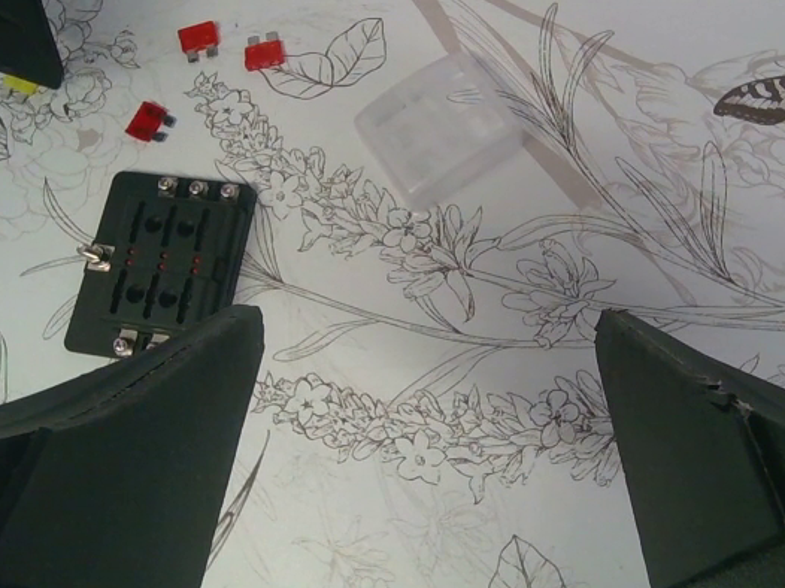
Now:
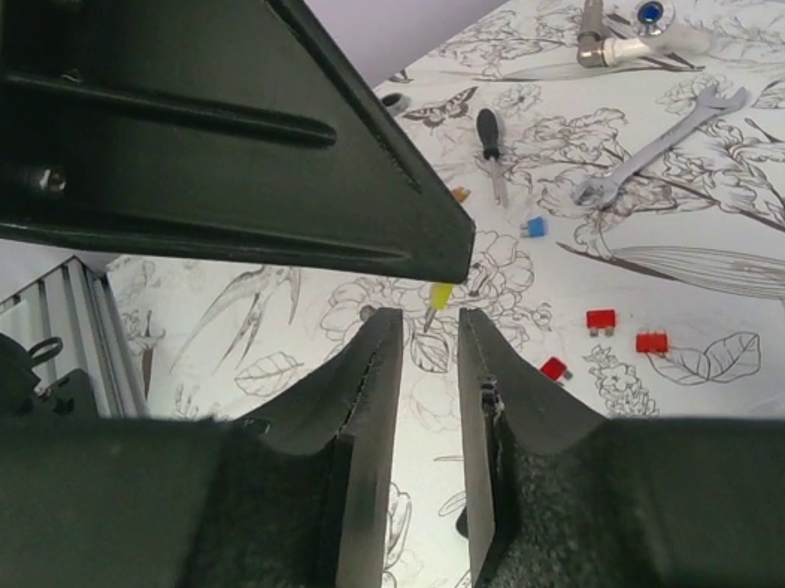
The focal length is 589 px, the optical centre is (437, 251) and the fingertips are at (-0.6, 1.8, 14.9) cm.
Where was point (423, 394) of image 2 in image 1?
out of view
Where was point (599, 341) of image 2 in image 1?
[201, 67]
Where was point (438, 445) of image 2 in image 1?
[21, 255]
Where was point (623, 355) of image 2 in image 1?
[232, 79]
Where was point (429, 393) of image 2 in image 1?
out of view
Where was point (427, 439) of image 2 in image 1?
[5, 251]
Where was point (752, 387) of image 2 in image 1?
[380, 83]
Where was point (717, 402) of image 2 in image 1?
[344, 110]
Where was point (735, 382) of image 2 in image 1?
[361, 82]
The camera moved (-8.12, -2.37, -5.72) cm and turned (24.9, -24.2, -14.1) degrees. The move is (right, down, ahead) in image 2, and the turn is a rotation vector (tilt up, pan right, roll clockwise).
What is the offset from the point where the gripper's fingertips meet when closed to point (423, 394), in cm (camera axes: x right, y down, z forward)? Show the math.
Match in image 1: out of view, so can't triangulate
Depth ≈ 40.0 cm
Right of the camera = (x - centre x) · depth / focal length = (423 - 437) · 40.0 / 589 = -1.0 cm
Down from the camera = (y - centre y) · depth / focal length = (394 - 251) · 40.0 / 589 = 9.7 cm
From the fingertips = (right, down, depth) - fingertips = (-1.0, 9.7, 40.0) - (-0.6, 1.8, 14.9) = (-0.4, 7.9, 25.1) cm
Between the fingers? no
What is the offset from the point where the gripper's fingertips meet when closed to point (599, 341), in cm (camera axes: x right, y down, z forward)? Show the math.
Match in image 1: (201, 67)
Lens distortion: small
Corrected for the turn = (201, 67) rotated by (-24.9, 24.2, 14.1) degrees = (483, 316)
Shift in x = 483 - 599 = -116 px
Pixels from centre = 483 - 437 = 46 px
Depth = (focal length · move right - pixels from centre · move ahead) / shift = (589 · (-8.12) - 46 · (-5.72)) / (-116) = (-4782.68 - (-263.12)) / (-116) = -4519.56 / (-116) = 39.0 cm
Right of the camera = (x - centre x) · depth / focal length = (599 - 437) · 39.0 / 589 = 10.7 cm
Down from the camera = (y - centre y) · depth / focal length = (341 - 251) · 39.0 / 589 = 6.0 cm
From the fingertips = (right, down, depth) - fingertips = (10.7, 6.0, 39.0) - (-0.6, 1.8, 14.9) = (11.3, 4.2, 24.1) cm
Between the fingers? no
